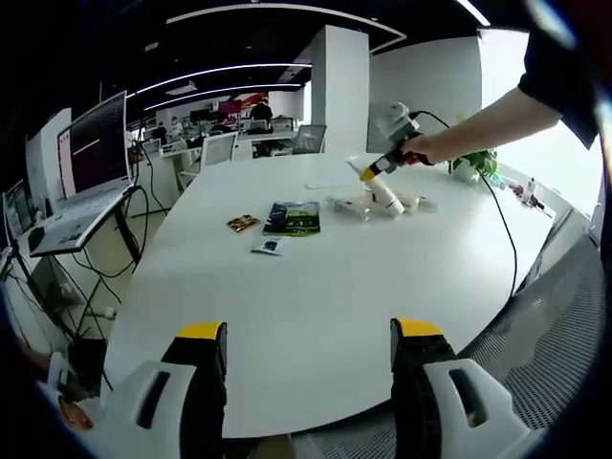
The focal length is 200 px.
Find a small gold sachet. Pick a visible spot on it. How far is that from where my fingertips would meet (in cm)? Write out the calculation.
Where the fingertips would meet: pixel (306, 307), depth ≈ 12.4 cm
Small gold sachet: pixel (242, 224), depth ≈ 43.7 cm
Forward = object depth - fingertip depth = 43.7 - 12.4 = 31.3 cm
Right of the fingertips ≈ -15.0 cm
Down from the fingertips ≈ -6.2 cm
Straight-line distance = √(forward² + right² + down²) = √(31.3² + (-15.0)² + (-6.2)²) = 35.3 cm
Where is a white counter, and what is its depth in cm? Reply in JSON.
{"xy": [316, 287], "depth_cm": 28.1}
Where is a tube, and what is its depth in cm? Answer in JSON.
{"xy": [382, 192], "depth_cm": 44.3}
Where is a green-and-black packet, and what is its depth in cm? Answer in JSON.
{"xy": [293, 218], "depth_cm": 45.2}
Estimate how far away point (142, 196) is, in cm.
198.5
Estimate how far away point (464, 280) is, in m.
0.27
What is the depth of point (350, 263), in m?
0.32
